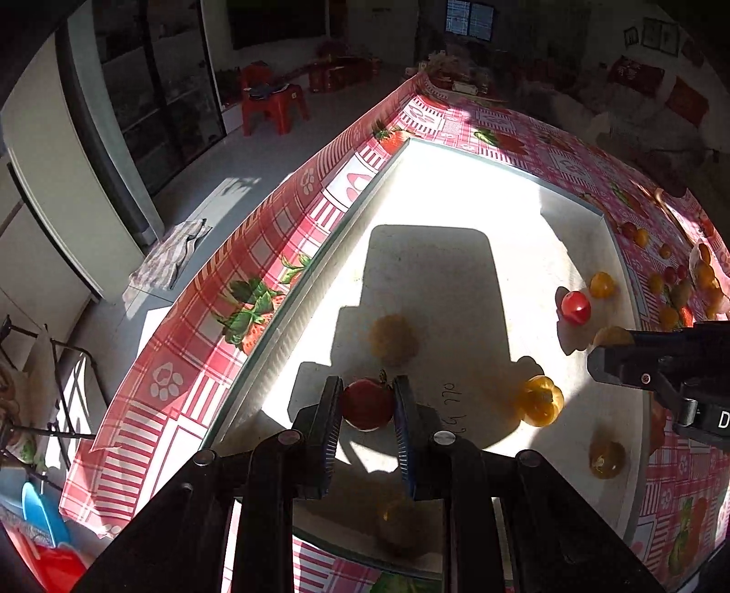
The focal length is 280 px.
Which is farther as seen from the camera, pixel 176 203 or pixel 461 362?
pixel 176 203

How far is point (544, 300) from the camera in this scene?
167mm

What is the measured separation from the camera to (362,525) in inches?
3.86

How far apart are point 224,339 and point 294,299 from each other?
0.04 metres

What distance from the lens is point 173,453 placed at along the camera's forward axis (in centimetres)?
9.8

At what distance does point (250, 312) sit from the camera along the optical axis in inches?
5.68

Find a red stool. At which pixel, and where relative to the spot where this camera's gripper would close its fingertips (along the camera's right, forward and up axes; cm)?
(274, 103), offset (-61.4, 127.4, 140.7)

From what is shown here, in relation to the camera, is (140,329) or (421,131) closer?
(421,131)

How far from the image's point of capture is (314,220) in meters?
0.18

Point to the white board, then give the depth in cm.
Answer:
(438, 192), 22.5 cm

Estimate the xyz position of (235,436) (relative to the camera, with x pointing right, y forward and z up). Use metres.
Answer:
(-0.059, 0.108, -0.056)

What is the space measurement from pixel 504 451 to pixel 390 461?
0.190 ft

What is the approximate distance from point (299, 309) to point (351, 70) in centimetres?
357.8

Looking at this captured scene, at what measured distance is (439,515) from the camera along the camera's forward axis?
0.331ft

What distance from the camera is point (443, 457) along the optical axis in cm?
7.0

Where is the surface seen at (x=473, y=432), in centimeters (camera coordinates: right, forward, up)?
(5.2, 12.2, -5.9)

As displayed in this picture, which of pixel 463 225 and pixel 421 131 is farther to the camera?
pixel 421 131

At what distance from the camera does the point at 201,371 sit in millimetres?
120

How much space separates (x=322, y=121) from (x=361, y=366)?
2161 mm

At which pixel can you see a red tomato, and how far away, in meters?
(367, 405), 0.111 meters
